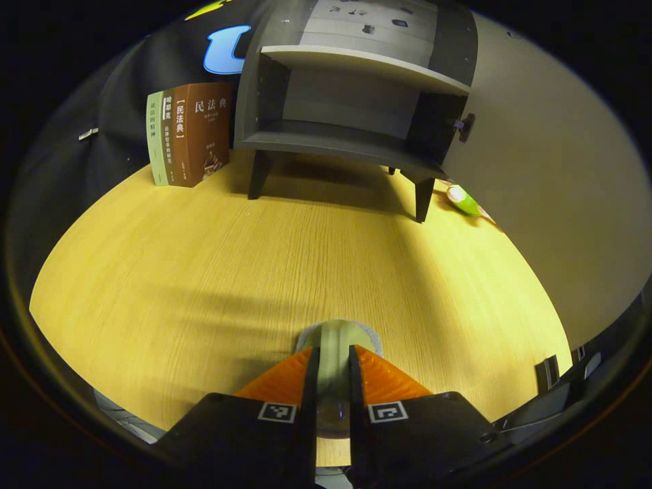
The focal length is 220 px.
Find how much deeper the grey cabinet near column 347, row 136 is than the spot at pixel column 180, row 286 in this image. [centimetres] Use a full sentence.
Relative to the camera, the grey cabinet near column 347, row 136 is deeper than the spot at pixel column 180, row 286 by 17.0 centimeters.
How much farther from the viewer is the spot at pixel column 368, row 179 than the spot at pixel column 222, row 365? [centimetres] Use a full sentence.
Seen from the camera, the spot at pixel column 368, row 179 lies further off than the spot at pixel column 222, row 365 by about 34.8 centimeters.
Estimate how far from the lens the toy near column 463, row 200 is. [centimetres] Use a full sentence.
The range from the camera to the toy near column 463, row 200 is 43.0 centimeters.
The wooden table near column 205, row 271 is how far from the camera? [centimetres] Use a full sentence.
The camera is separated from the wooden table near column 205, row 271 by 23.5 centimeters.
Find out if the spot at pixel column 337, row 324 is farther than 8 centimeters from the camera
yes
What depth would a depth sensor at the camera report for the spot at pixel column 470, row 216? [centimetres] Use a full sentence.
From where the picture was taken, the spot at pixel column 470, row 216 is about 46.6 centimeters away.
